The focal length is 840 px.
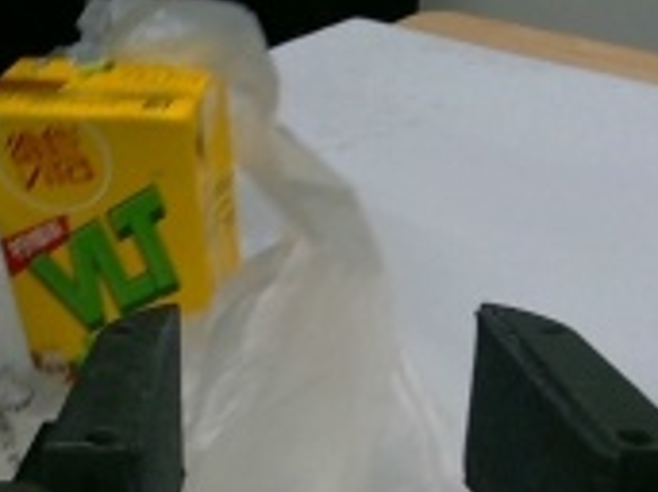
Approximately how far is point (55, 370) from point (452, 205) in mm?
195

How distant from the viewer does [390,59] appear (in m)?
0.536

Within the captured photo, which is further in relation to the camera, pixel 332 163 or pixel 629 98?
pixel 629 98

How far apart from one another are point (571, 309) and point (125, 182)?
0.173 m

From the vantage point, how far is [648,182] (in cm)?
39.1

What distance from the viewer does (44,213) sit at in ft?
0.755

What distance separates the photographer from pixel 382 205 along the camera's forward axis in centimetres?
38.2

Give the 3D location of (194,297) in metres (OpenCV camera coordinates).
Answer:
(-0.039, 0.015, 0.238)

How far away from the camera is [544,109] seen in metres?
0.463

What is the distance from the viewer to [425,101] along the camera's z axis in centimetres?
47.7

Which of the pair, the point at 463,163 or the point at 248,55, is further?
the point at 463,163

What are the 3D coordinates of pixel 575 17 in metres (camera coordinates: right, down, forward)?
(0.424, -0.396, 1.539)

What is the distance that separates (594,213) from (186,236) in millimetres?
207

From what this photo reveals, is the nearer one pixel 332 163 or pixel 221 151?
pixel 221 151

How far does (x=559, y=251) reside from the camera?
34.5cm

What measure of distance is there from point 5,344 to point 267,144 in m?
0.103

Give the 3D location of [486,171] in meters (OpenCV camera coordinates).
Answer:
(0.073, -0.035, 0.407)

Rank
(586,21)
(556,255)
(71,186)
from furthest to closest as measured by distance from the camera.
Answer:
(586,21), (556,255), (71,186)

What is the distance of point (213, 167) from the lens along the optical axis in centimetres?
23.6

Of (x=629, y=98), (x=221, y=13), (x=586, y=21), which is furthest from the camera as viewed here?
(x=586, y=21)

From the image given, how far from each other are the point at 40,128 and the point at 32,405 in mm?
86

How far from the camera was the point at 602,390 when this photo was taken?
0.267ft
